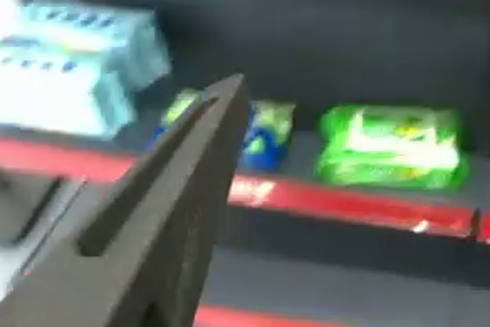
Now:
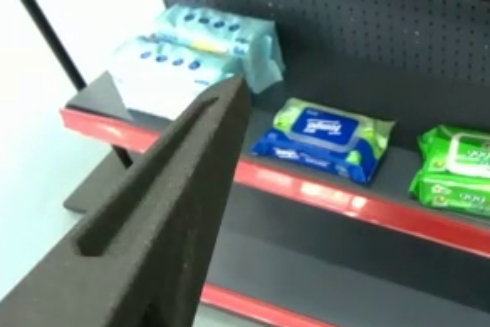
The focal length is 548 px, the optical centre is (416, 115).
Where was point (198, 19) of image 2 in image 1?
[64, 16]
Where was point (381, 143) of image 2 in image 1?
[283, 128]
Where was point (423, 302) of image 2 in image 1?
[342, 277]
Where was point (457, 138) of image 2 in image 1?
[360, 115]
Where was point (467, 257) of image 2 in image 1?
[379, 228]
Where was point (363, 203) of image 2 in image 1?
[270, 190]
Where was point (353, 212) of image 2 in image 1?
[258, 200]
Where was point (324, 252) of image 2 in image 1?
[235, 244]
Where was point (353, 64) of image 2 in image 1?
[242, 50]
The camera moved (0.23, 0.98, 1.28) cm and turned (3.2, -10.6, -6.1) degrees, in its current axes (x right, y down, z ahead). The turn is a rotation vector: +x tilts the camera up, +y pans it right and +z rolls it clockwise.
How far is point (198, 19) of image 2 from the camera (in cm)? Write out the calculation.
In image 1: (64, 16)
Lens distortion: small
With the camera's turn undone = (64, 16) rotated by (-3.2, 10.6, 6.1) degrees = (205, 27)
Shift in y = 27 - 19 = 8 px, too small to triangulate
Estimated depth: about 86.3 cm
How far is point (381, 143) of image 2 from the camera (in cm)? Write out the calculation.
In image 1: (283, 128)
Lens distortion: small
With the camera's turn undone = (283, 128) rotated by (-3.2, 10.6, 6.1) degrees = (384, 149)
Shift in y = 149 - 143 = 6 px, too small to triangulate
Estimated depth: about 76.6 cm
